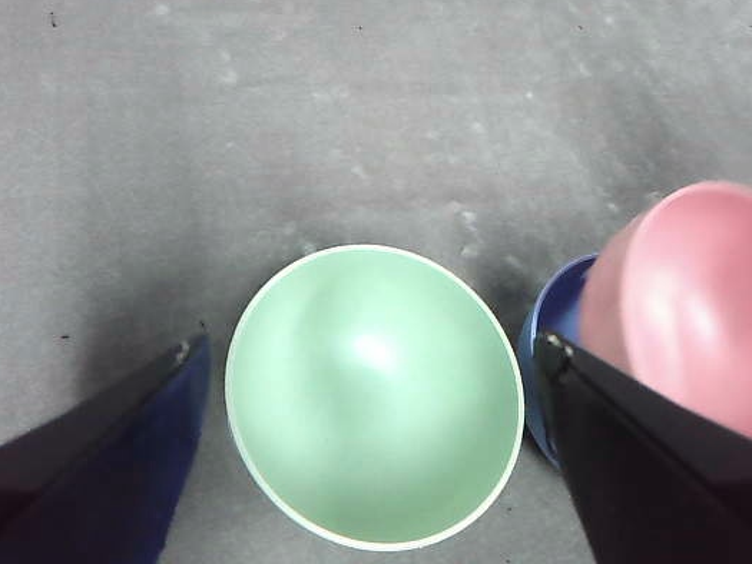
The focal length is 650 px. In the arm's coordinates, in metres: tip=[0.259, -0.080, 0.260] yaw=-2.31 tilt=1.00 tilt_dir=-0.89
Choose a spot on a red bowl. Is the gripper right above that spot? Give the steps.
Red bowl: pixel (721, 314)
Going straight down, the gripper lands at: (259, 558)
Gap right in the image: about 0.223 m
Gap up in the image: about 0.107 m
Image right, in the arm's axes = (cos(yaw), sin(yaw)) = (cos(-2.31), sin(-2.31)) = (-0.674, -0.739)
Image up, in the arm's axes = (-sin(yaw), cos(yaw)) = (0.739, -0.674)
Move = gap right * image right + gap up * image up = 0.223 * (-0.674, -0.739) + 0.107 * (0.739, -0.674) = (-0.071, -0.237) m
Goal = tip + move = (0.259, -0.080) + (-0.071, -0.237) = (0.188, -0.317) m
Length of the move = sqrt((-0.071)^2 + (-0.237)^2) = 0.247 m
Lined up (within 0.02 m)? 0.247 >= 0.02, so no
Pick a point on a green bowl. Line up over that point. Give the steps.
Green bowl: pixel (376, 397)
Going straight down, the gripper lands at: (259, 558)
Gap right in the image: about 0.058 m
Gap up in the image: about 0.084 m
Image right, in the arm's axes = (cos(yaw), sin(yaw)) = (cos(-2.31), sin(-2.31)) = (-0.674, -0.739)
Image up, in the arm's axes = (-sin(yaw), cos(yaw)) = (0.739, -0.674)
Move = gap right * image right + gap up * image up = 0.058 * (-0.674, -0.739) + 0.084 * (0.739, -0.674) = (0.023, -0.099) m
Goal = tip + move = (0.259, -0.080) + (0.023, -0.099) = (0.282, -0.179) m
Length of the move = sqrt(0.023^2 + (-0.099)^2) = 0.102 m
Lined up already (within 0.02 m)? 0.102 >= 0.02, so no
